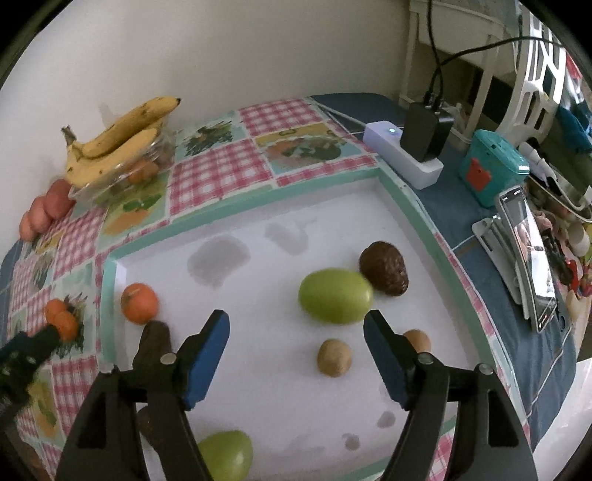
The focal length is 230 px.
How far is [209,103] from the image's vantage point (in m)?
0.328

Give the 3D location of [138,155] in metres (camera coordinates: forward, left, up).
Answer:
(0.219, 0.200, 0.126)

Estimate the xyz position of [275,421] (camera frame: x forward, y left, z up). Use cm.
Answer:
(12.7, 1.4, -11.7)

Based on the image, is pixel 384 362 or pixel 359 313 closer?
pixel 384 362

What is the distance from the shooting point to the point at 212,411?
0.130 m

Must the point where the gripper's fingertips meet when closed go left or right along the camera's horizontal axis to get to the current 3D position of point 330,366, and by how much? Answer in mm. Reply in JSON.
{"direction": "right", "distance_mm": 22}

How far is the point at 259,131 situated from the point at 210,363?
325 mm

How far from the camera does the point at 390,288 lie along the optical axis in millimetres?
156

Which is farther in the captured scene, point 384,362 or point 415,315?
point 415,315

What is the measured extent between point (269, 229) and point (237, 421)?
0.537 ft

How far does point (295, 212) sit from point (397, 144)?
161 millimetres

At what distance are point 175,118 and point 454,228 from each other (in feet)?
1.544

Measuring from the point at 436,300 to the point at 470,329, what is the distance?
1.62 inches

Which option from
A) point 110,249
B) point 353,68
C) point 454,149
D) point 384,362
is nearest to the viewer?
point 384,362

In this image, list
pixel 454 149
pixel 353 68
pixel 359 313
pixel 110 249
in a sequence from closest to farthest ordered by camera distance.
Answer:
pixel 359 313 < pixel 110 249 < pixel 454 149 < pixel 353 68

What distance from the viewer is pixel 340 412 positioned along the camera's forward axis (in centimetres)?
12.9

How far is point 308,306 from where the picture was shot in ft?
0.502

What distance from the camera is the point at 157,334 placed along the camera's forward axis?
0.139m

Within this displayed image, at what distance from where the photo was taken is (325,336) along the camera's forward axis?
0.515 feet

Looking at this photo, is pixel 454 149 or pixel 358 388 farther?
pixel 454 149

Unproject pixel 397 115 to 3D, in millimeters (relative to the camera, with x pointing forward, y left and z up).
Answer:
(340, -195, 262)

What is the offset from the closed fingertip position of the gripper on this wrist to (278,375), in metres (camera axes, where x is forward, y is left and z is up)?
(0.015, 0.013, -0.049)

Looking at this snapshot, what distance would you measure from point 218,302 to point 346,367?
11.0cm

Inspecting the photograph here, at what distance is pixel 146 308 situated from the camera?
14.6cm

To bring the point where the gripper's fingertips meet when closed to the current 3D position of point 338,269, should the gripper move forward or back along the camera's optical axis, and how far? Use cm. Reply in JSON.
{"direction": "forward", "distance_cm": 2.4}

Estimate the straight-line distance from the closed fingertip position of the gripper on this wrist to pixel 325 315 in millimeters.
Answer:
25

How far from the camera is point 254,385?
14.1cm
